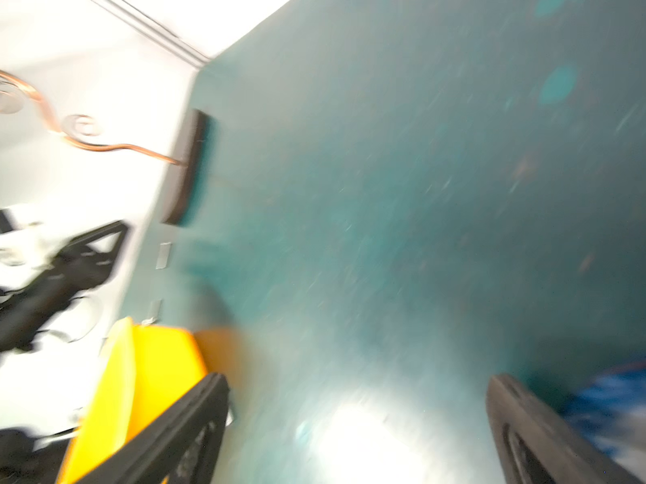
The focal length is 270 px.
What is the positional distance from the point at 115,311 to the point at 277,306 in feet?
2.180

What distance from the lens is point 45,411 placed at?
2.353ft

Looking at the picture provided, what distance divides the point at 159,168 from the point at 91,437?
0.605 meters

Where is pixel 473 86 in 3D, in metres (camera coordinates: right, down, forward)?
(0.083, -0.080, 0.142)

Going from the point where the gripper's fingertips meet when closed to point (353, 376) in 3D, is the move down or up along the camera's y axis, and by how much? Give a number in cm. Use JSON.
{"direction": "down", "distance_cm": 2.0}

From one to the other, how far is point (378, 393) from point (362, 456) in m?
0.029

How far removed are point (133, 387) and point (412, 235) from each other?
25.2 centimetres

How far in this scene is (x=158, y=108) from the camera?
0.734m

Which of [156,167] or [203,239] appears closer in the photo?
[203,239]

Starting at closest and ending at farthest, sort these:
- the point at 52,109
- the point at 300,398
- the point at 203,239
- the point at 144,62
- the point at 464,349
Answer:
the point at 464,349, the point at 300,398, the point at 203,239, the point at 52,109, the point at 144,62

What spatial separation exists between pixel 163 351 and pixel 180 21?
0.701 m

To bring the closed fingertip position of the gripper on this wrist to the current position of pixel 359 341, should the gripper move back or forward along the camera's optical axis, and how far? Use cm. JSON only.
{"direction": "forward", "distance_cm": 5.8}

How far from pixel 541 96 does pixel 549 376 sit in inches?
4.39

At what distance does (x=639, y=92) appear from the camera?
0.299 ft

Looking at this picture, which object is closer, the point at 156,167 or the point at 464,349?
the point at 464,349

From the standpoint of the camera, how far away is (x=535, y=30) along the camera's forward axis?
0.125 meters

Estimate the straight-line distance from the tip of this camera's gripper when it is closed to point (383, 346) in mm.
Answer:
52

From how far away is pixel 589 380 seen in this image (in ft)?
0.269

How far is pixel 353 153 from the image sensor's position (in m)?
0.201

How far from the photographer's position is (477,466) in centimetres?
9.9

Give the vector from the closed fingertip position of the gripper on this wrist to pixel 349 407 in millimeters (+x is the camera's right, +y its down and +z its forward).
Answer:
(6, 34, 52)

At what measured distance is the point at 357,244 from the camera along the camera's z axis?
174 millimetres

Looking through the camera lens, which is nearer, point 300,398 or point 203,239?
point 300,398

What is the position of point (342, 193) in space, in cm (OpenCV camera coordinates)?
(1.5, -3.3, 19.8)

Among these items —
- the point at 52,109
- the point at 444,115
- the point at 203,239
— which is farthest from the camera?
the point at 52,109

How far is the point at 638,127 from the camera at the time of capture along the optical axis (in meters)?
0.089

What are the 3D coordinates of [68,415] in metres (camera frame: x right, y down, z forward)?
(-0.631, 0.404, 0.742)
